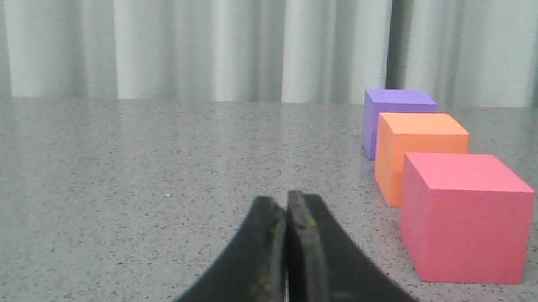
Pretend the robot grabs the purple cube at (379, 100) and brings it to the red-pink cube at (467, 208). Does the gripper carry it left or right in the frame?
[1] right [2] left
1
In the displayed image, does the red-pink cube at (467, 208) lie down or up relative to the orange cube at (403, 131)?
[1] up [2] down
2
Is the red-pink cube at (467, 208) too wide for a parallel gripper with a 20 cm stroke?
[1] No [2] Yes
1
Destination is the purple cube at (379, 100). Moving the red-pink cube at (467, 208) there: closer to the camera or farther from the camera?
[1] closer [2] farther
2
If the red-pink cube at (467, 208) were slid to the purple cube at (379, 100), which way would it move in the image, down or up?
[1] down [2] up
2
